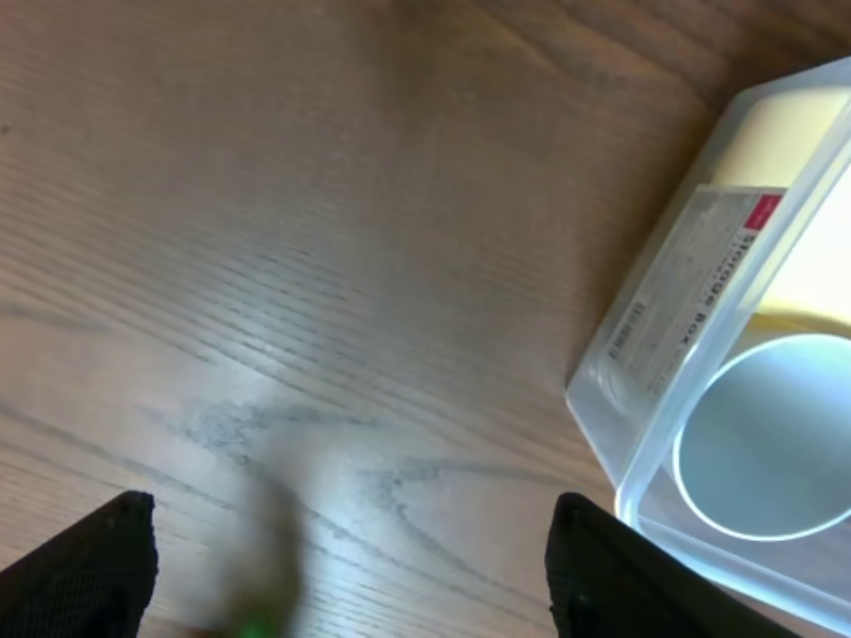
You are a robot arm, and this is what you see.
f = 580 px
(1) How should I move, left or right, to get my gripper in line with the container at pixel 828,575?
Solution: Right.
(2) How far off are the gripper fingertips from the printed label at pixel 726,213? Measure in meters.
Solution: Approximately 0.195 m.
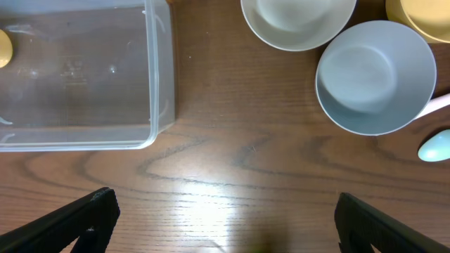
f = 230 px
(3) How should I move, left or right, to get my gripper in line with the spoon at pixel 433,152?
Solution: Right.
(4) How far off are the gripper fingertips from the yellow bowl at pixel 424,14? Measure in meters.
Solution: Approximately 0.335 m.
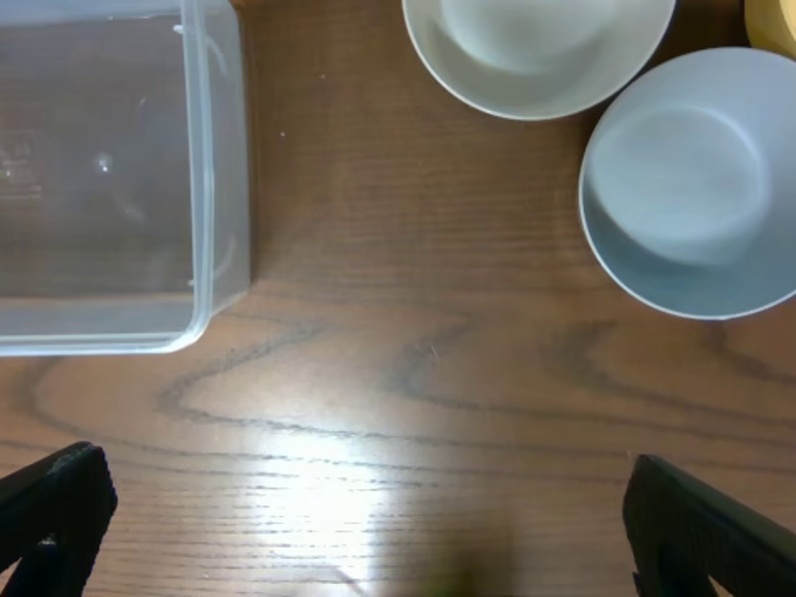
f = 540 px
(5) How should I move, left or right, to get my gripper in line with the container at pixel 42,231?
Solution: Left.
